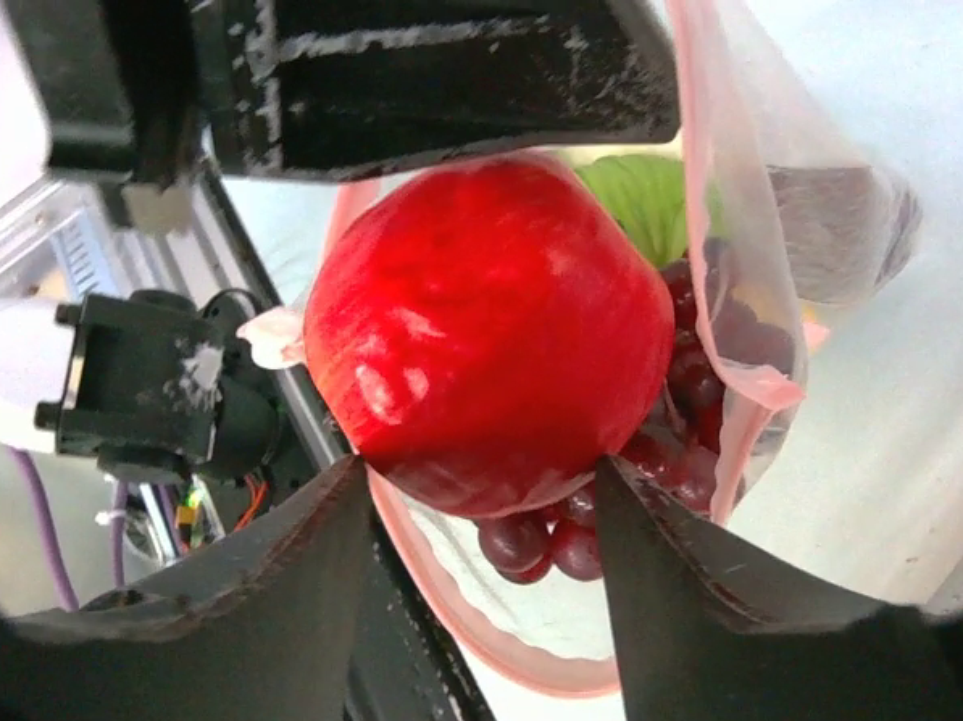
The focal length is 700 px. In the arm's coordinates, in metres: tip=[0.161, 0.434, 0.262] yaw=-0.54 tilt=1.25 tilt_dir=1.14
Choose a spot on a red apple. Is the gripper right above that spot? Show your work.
Red apple: pixel (491, 310)
Going straight down, the gripper lands at: (482, 469)
Gap right in the picture ≈ 0.012 m
Gap up in the picture ≈ 0.020 m
Picture right, in the arm's axes = (cos(yaw), sin(yaw)) = (cos(-0.54), sin(-0.54)) = (0.858, -0.514)
Picture up, in the arm's axes = (-sin(yaw), cos(yaw)) = (0.514, 0.858)
Move = gap right × picture right + gap up × picture up = 0.012 × (0.858, -0.514) + 0.020 × (0.514, 0.858) = (0.021, 0.011) m
Target = tip + move = (0.161, 0.434) + (0.021, 0.011) = (0.182, 0.445) m
Length of the move = √(0.021² + 0.011²) = 0.024 m
Lined up (within 0.02 m)? 0.024 ≥ 0.02, so no
